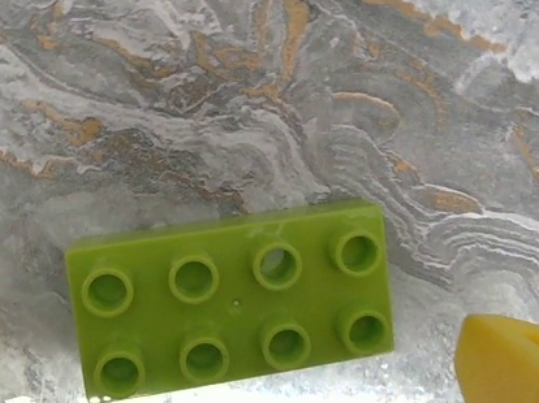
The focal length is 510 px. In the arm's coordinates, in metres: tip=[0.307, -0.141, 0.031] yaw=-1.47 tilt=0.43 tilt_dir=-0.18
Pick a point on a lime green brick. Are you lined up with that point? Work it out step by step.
Lime green brick: at (181, 307)
Where the gripper would land: (216, 333)
Offset right in the image ≈ -0.007 m
Offset up in the image ≈ 0.005 m
Image right, in the arm's axes = (cos(yaw), sin(yaw)) = (cos(-1.47), sin(-1.47)) = (0.101, -0.995)
Image up, in the arm's axes = (-sin(yaw), cos(yaw)) = (0.995, 0.101)
Move = offset right × image right + offset up × image up = -0.007 × (0.101, -0.995) + 0.005 × (0.995, 0.101) = (0.004, 0.007) m
New position = tip + move = (0.307, -0.141) + (0.004, 0.007) = (0.311, -0.134) m
Length of the move = √(0.004² + 0.007²) = 0.008 m
Lined up (within 0.02 m)? 0.008 < 0.02, so yes
